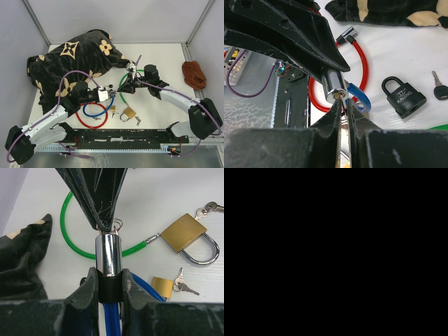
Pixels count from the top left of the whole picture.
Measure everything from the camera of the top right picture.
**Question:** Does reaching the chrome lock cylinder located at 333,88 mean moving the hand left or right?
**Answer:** left

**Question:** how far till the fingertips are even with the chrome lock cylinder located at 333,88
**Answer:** 1.0 cm

